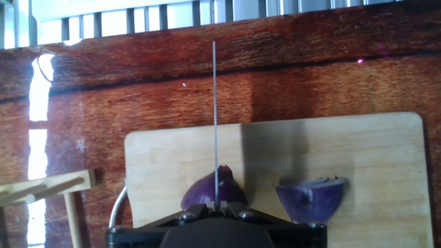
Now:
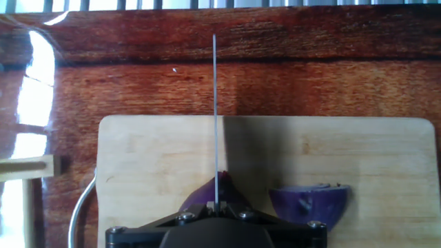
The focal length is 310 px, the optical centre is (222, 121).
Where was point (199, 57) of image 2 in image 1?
[205, 71]
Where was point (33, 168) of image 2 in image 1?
[73, 183]
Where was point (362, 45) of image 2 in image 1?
[355, 46]
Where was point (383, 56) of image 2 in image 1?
[375, 55]
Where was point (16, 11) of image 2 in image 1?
[38, 43]
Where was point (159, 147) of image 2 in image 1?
[178, 156]
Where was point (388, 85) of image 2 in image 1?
[381, 81]
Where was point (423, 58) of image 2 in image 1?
[413, 53]
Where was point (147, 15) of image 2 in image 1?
[155, 36]
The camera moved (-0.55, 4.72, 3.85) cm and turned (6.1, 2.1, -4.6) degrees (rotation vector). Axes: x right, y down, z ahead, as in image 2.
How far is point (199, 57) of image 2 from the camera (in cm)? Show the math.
Same point in image 1: (205, 71)
Lens distortion: small
With the camera's turn undone = (205, 71) rotated by (-6.1, -2.1, 4.6) degrees = (197, 103)
Disparity in y = 103 - 57 = 46 px
Pixels from centre = 103 - 121 = -18 px
Depth = (focal length * move down - pixels from centre * move ahead) / disparity = (310 * 4.72 - (-18) * 3.85) / 46 = (1463.2 - (-69.3)) / 46 = 1532.5 / 46 = 33.3 cm
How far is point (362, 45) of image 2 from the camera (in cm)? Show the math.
Same point in image 1: (355, 46)
Lens distortion: small
With the camera's turn undone = (355, 46) rotated by (-6.1, -2.1, 4.6) degrees = (344, 91)
Disparity in y = 91 - 45 = 46 px
Pixels from centre = 91 - 121 = -30 px
Depth = (focal length * move down - pixels from centre * move ahead) / disparity = (310 * 4.72 - (-30) * 3.85) / 46 = (1463.2 - (-115.5)) / 46 = 1578.7 / 46 = 34.3 cm
